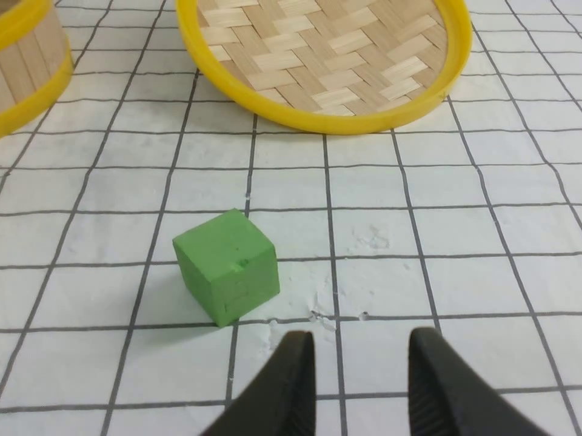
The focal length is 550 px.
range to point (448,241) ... 0.299 m
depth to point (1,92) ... 0.375 m
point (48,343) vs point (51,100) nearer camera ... Point (48,343)
